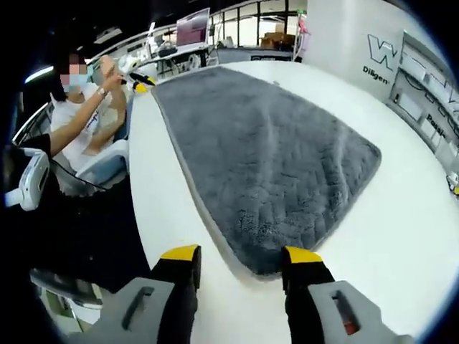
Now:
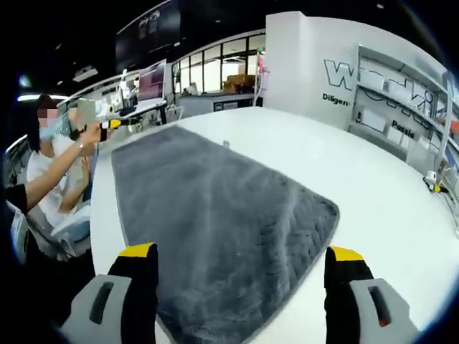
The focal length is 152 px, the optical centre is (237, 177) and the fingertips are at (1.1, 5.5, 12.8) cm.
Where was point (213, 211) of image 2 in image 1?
[274, 128]
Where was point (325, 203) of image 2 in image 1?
[369, 146]
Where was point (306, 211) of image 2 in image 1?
[354, 147]
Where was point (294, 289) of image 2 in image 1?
[350, 203]
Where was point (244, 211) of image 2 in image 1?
[302, 134]
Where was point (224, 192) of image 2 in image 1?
[282, 117]
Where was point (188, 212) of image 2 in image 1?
[247, 129]
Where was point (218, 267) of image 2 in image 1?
[283, 173]
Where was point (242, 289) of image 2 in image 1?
[307, 195]
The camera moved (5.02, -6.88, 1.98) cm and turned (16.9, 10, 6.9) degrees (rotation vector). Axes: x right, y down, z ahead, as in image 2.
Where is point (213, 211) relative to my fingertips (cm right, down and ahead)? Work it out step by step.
Same point in image 1: (274, 128)
Lens distortion: too large to triangulate
Depth by eye ≈ 24.1 cm
Right of the camera = (x - centre x) · depth / focal length = (213 - 237) · 24.1 / 152 = -3.8 cm
Down from the camera = (y - centre y) · depth / focal length = (211 - 177) · 24.1 / 152 = 5.4 cm
From the fingertips = (right, down, depth) - fingertips = (-3.8, 5.4, 24.1) - (1.1, 5.5, 12.8) = (-4.9, -0.1, 11.3) cm
Between the fingers? no
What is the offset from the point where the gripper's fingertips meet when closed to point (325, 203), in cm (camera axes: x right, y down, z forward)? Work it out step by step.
Same point in image 1: (369, 146)
Lens distortion: too large to triangulate
Depth by eye ≈ 24.8 cm
Right of the camera ≈ 16.5 cm
Down from the camera ≈ 4.8 cm
From the fingertips = (right, down, depth) - fingertips = (16.5, 4.8, 24.8) - (1.1, 5.5, 12.8) = (15.4, -0.7, 12.0) cm
Between the fingers? no
